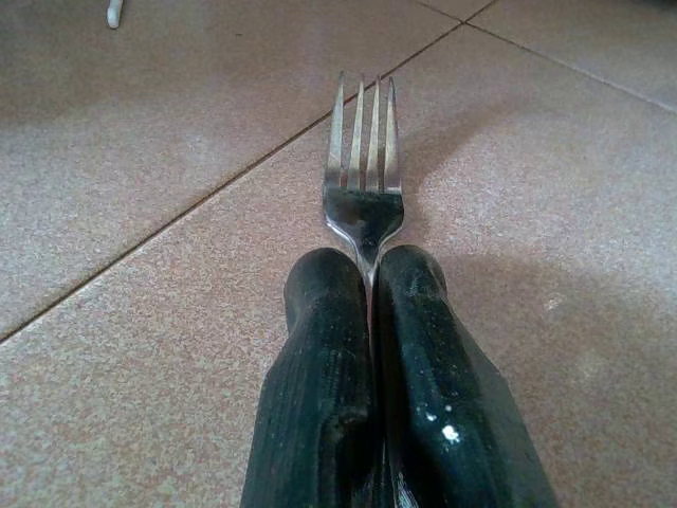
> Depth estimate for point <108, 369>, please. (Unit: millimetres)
100
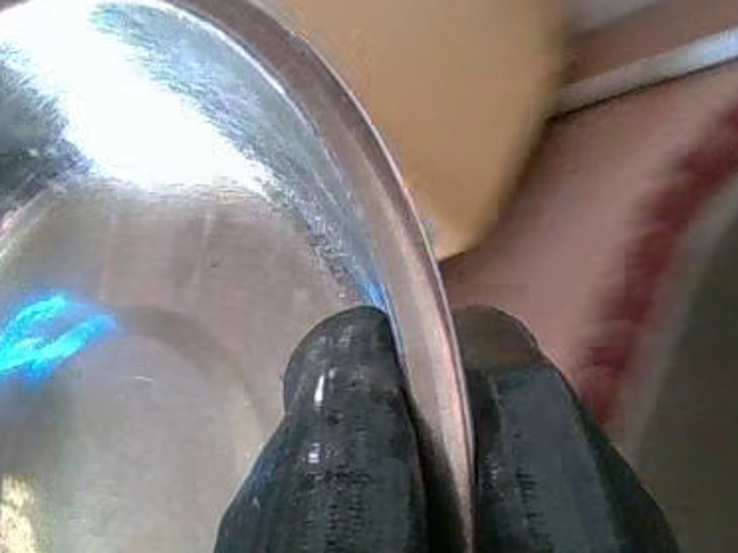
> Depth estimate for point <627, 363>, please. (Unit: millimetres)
241
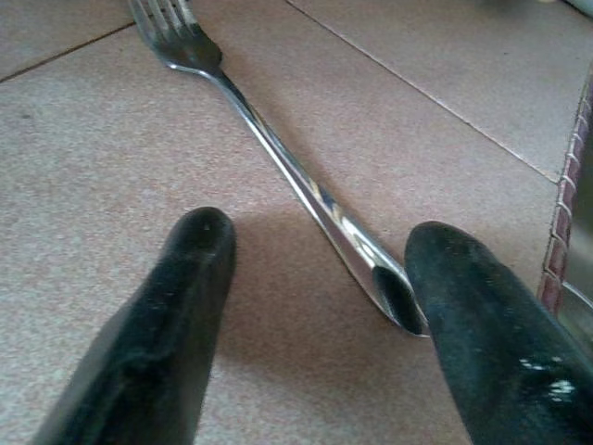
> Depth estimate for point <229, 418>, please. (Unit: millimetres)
89
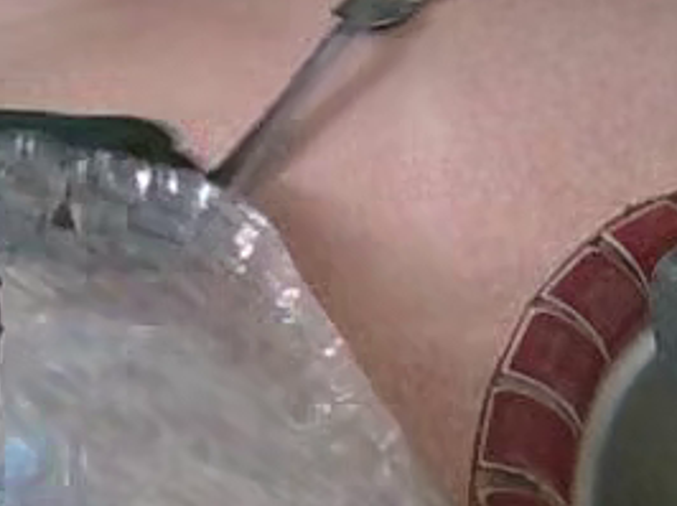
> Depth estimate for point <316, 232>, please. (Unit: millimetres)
240
